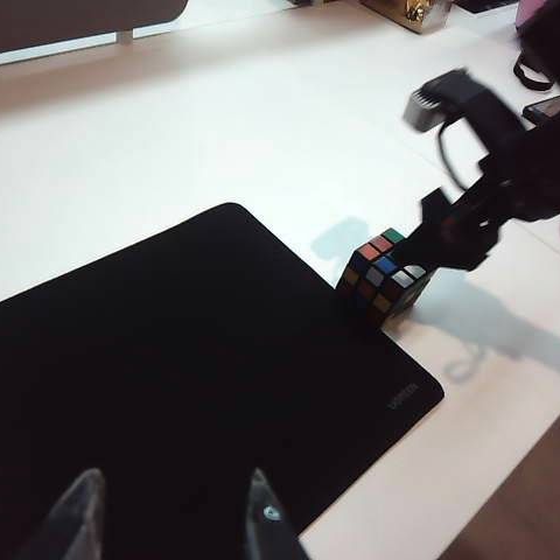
**How far is the cube near [378, 288] from the end effector fingertips? Give it in centimeters. Return JSON.**
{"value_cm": 40.2}

